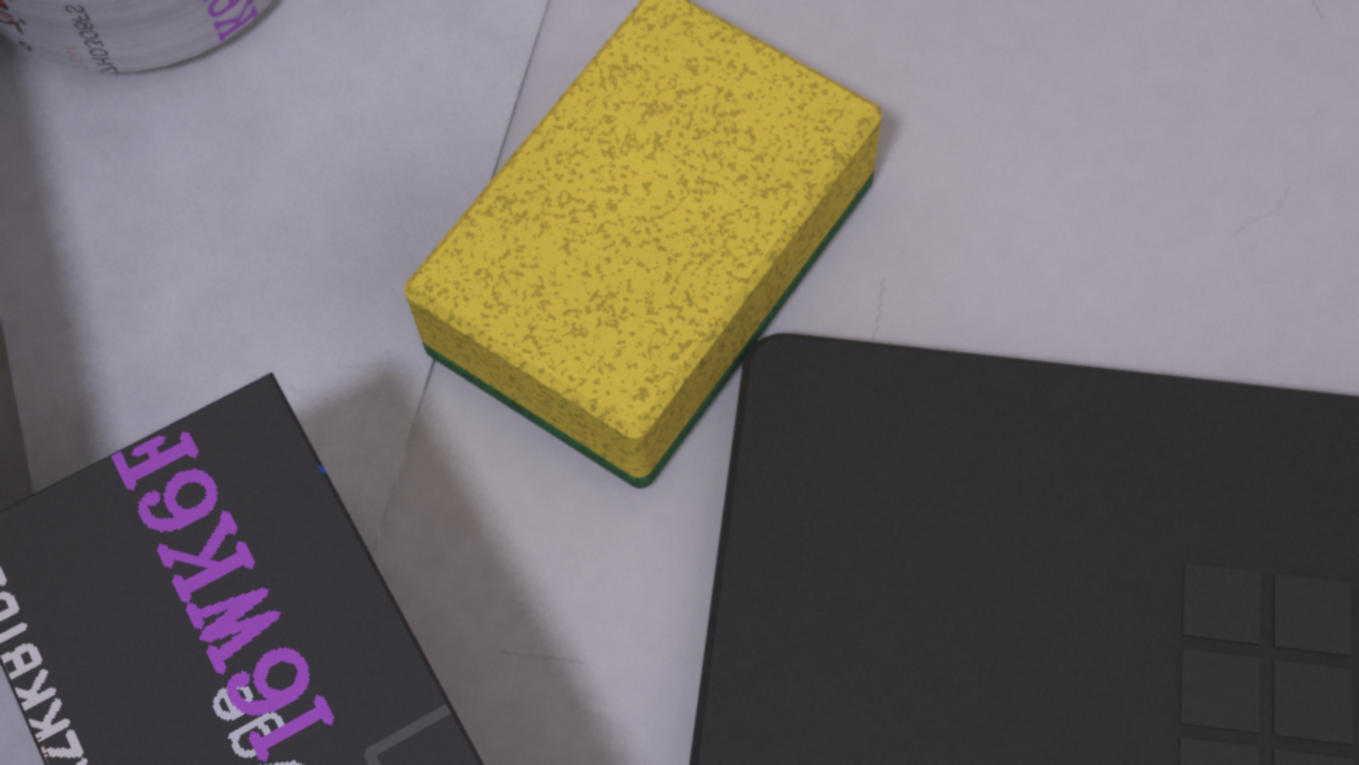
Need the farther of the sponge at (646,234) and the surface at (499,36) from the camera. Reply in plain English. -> That would be the surface at (499,36).
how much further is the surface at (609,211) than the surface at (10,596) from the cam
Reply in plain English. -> 0.071m farther.
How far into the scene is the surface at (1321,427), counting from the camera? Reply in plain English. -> That's 0.410m.
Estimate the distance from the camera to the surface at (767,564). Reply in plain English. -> Maybe 0.400m.
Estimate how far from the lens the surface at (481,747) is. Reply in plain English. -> 0.397m.
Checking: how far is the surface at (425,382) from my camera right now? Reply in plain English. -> That's 0.430m.
